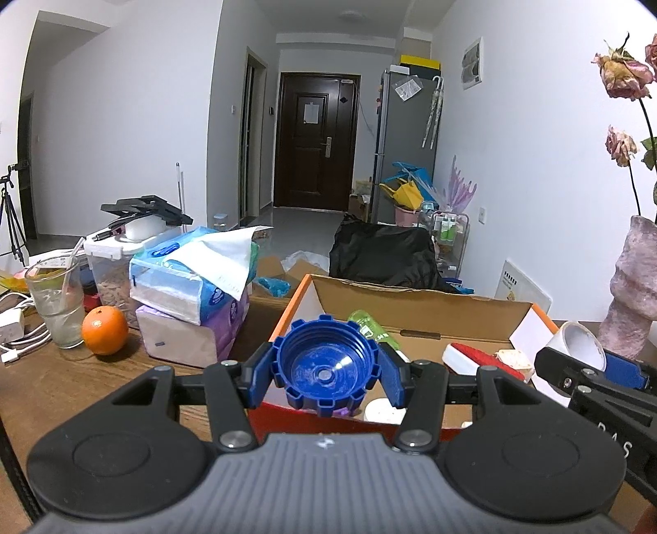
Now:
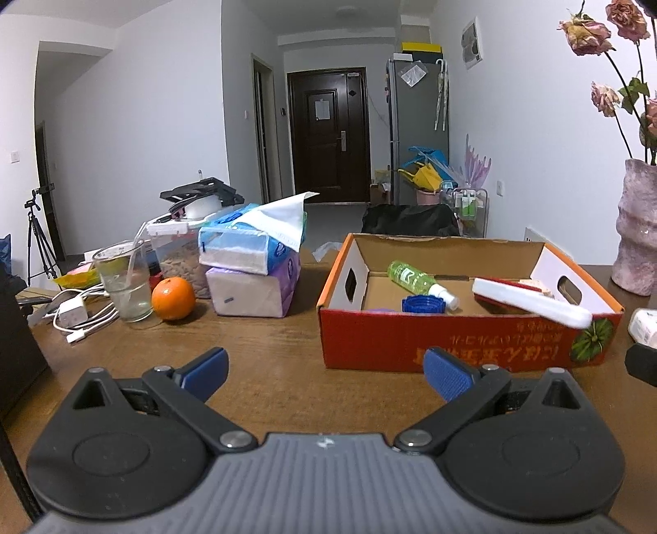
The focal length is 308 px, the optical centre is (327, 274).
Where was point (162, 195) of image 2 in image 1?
[103, 208]
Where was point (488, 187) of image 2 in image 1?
[470, 213]
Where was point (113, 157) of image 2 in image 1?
[94, 138]
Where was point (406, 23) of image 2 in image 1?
[408, 35]
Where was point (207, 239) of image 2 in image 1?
[137, 273]
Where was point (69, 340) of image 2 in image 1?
[3, 359]
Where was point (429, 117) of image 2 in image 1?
[418, 134]
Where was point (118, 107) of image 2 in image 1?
[106, 87]
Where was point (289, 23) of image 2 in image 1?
[290, 22]
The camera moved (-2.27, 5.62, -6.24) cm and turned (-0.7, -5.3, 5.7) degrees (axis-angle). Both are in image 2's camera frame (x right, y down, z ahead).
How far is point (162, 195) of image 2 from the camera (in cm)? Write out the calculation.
In image 1: (103, 208)
Lens distortion: too large to triangulate
Depth by eye: about 41.4 cm
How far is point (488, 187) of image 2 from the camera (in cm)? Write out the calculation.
In image 1: (470, 213)
Lens distortion: too large to triangulate
Depth by eye: about 170.5 cm
